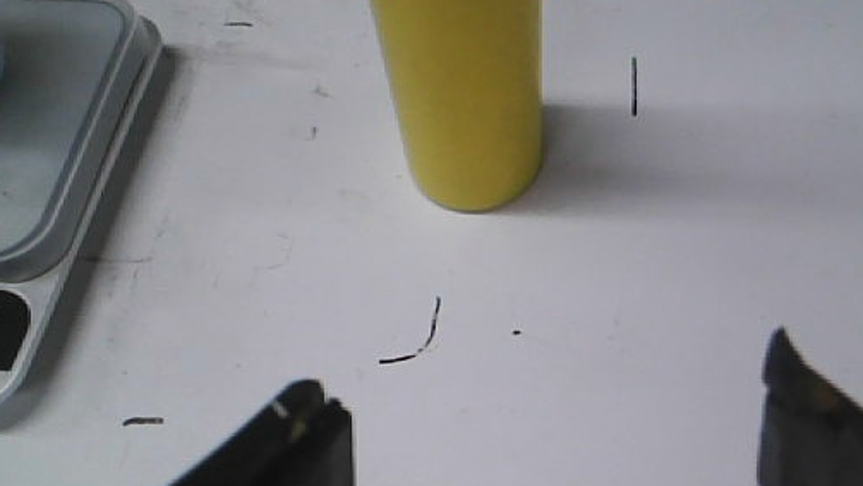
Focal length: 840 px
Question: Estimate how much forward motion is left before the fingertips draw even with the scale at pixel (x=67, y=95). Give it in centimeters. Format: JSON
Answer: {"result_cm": 26.6}

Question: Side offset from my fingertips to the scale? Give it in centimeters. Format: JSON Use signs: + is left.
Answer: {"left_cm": 20.9}

